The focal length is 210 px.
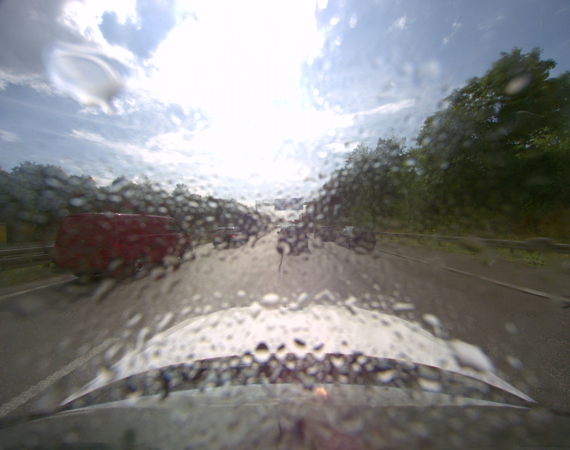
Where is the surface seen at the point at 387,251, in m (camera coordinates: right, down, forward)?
(5.45, 1.49, 11.76)

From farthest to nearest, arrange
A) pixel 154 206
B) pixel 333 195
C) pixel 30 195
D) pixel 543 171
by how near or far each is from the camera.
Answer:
pixel 154 206, pixel 333 195, pixel 30 195, pixel 543 171

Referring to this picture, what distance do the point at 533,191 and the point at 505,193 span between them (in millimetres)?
1743

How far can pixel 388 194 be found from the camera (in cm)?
3297

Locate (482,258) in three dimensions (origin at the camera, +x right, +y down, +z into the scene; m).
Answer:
(8.37, 1.48, 9.22)

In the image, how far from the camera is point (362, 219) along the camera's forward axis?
126 ft

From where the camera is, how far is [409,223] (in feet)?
75.1

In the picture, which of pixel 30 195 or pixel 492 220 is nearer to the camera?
pixel 492 220

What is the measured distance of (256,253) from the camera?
38.7 feet

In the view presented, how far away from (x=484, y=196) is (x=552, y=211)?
5.03 metres

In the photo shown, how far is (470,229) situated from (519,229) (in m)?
2.87

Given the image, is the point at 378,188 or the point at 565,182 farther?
the point at 378,188

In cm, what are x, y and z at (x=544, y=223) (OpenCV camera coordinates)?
(1366, -2, 1140)

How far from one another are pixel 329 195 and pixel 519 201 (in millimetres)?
54181

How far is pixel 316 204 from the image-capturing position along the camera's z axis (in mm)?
59884

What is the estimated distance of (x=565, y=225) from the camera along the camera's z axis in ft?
34.6

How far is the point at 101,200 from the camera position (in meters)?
70.5

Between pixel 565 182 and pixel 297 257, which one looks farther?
pixel 565 182

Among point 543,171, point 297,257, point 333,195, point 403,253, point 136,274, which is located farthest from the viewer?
point 333,195

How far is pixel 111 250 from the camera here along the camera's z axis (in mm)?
5732

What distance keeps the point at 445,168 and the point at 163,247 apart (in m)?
20.3

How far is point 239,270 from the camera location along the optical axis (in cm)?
726

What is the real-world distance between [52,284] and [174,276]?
2.86 metres
